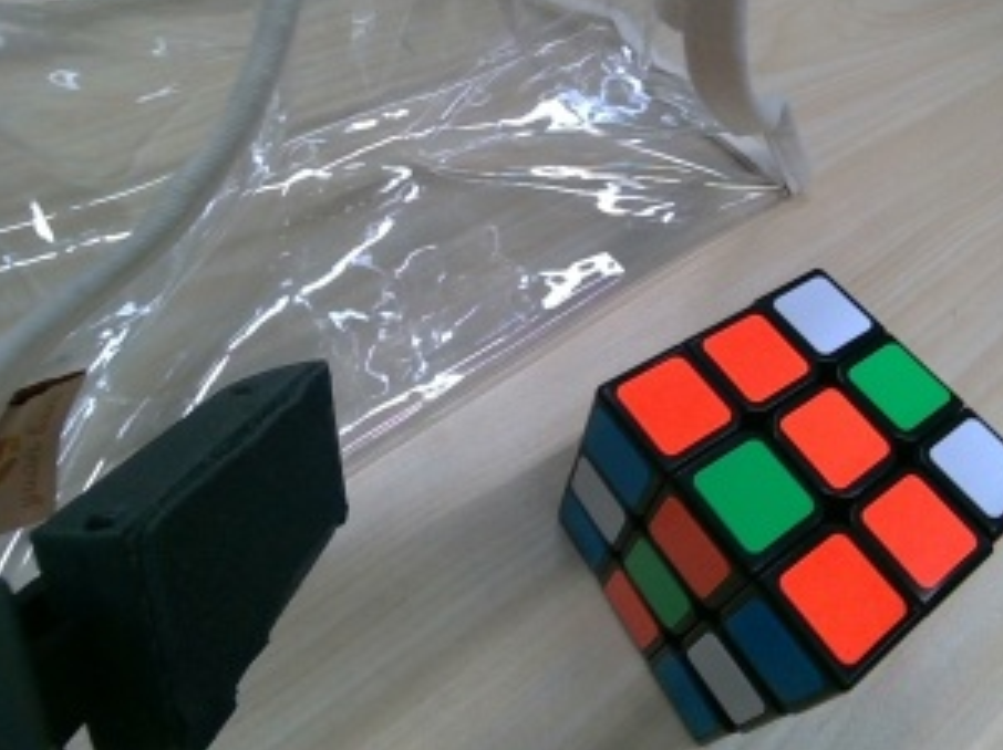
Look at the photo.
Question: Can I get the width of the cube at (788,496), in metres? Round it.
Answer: 0.08 metres

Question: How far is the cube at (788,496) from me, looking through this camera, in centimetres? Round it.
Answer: 11 centimetres

